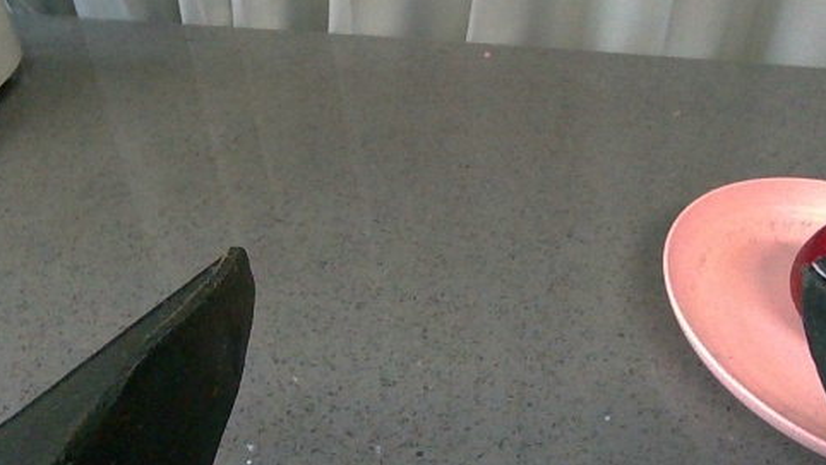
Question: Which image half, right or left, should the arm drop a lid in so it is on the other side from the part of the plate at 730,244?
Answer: left

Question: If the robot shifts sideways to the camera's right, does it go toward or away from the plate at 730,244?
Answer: toward

